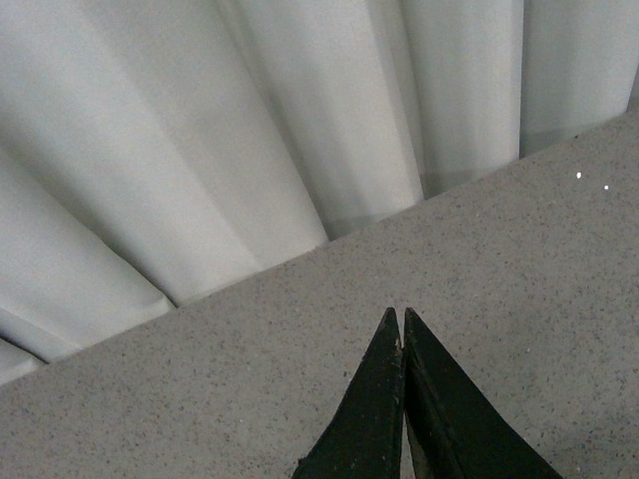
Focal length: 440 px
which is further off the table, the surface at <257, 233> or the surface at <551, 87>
The surface at <257, 233>.
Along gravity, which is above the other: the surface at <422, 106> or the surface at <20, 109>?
The surface at <20, 109>.
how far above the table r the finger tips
Roughly 24.1 cm.
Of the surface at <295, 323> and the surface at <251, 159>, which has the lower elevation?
The surface at <295, 323>.
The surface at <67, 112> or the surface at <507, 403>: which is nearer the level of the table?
The surface at <507, 403>.
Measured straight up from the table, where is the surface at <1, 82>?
Roughly 23.7 cm.
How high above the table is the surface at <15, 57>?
Roughly 24.9 cm.
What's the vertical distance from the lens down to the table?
Roughly 33.1 cm.
